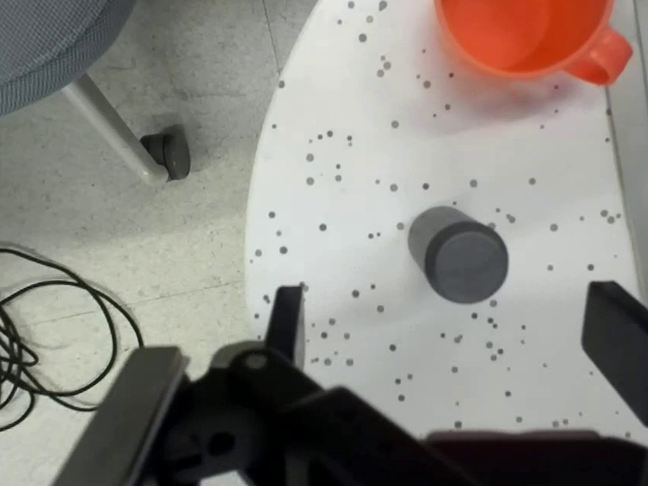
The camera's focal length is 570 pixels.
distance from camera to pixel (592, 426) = 23.3 cm
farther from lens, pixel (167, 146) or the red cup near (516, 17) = pixel (167, 146)
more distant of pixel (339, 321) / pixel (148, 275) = pixel (148, 275)
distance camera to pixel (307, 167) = 22.8 cm
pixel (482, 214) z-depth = 22.3 cm
